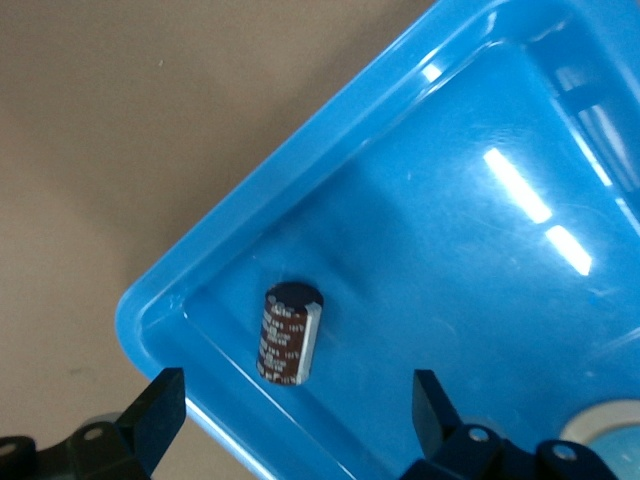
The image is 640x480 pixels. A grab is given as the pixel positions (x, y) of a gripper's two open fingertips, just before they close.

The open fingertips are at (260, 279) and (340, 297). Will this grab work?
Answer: Yes

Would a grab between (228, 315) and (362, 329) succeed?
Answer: Yes

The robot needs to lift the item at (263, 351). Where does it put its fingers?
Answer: [[249, 313], [340, 334]]

